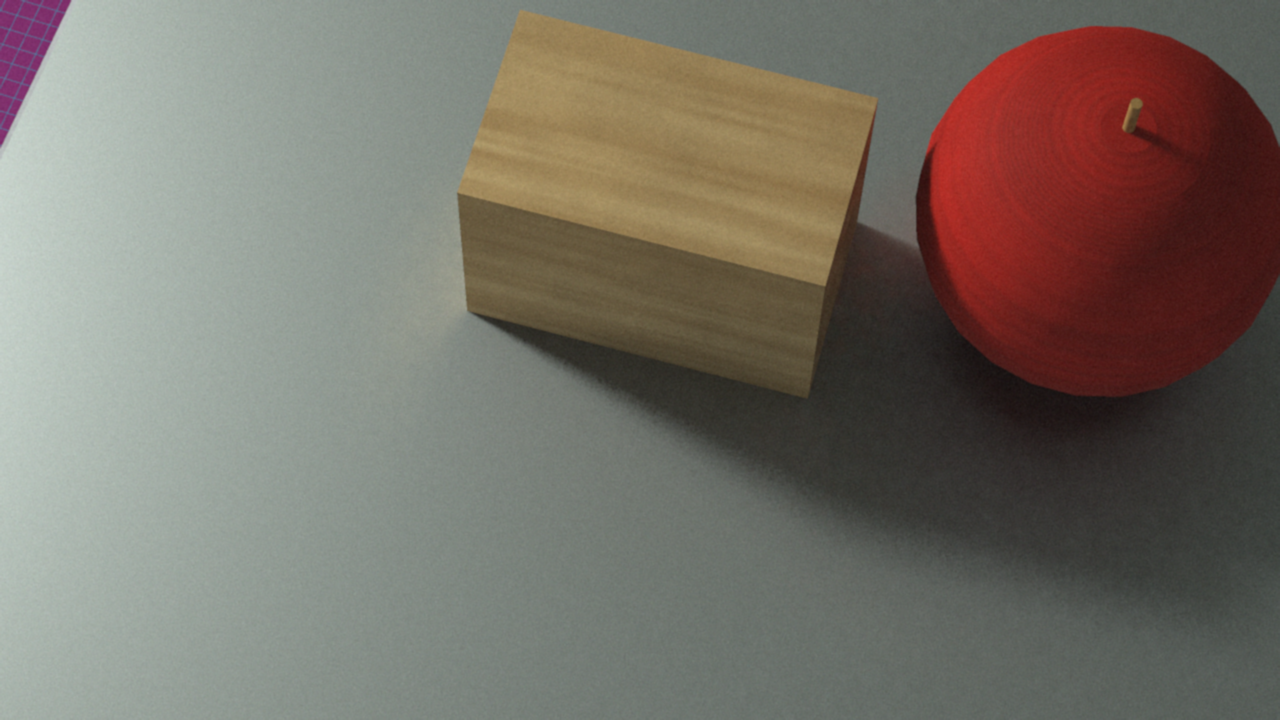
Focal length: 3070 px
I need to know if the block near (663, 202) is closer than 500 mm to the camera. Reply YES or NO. NO.
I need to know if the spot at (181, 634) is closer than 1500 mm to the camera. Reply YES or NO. YES.
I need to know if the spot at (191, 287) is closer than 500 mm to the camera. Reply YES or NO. NO.
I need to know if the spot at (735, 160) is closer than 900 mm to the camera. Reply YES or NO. YES.
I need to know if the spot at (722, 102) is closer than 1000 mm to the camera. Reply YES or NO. YES.
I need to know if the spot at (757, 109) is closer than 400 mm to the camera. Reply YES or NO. NO.
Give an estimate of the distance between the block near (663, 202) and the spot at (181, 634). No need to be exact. 141 mm.
